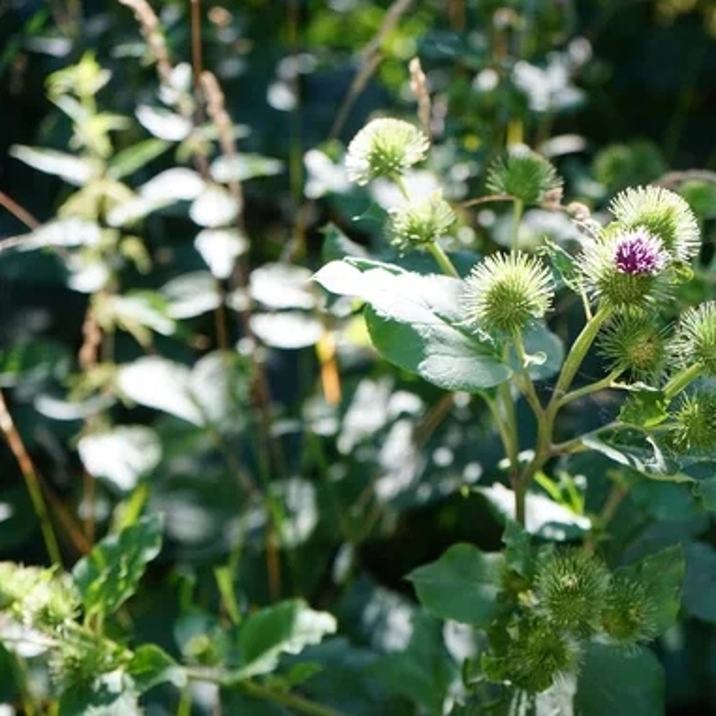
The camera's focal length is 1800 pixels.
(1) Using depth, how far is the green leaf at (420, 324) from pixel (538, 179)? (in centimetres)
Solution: about 10.8 centimetres
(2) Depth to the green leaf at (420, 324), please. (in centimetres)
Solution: about 59.4 centimetres
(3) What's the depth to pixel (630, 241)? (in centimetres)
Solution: about 57.4 centimetres
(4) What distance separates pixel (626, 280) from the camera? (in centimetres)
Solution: about 57.4 centimetres
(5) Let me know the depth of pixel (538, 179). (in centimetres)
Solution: about 67.9 centimetres
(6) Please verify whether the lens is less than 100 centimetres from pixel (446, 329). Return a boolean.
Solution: true
